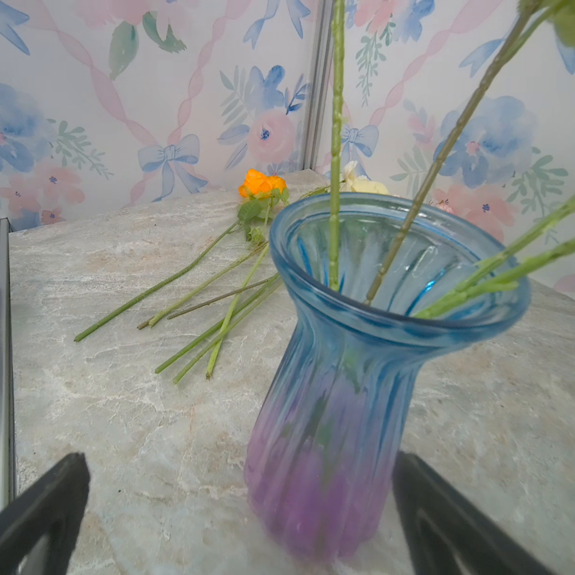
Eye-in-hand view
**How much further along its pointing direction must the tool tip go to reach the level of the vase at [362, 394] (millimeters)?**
Approx. 52 millimeters

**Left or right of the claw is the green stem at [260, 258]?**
Right

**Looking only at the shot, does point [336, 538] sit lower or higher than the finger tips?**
Lower

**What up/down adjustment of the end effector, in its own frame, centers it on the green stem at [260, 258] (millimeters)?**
Down 110 millimeters

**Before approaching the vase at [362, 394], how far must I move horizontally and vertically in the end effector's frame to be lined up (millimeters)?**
Right 59 millimeters, down 23 millimeters

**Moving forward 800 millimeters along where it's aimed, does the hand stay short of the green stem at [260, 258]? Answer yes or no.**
No

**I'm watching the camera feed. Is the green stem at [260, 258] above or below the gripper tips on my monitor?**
Above

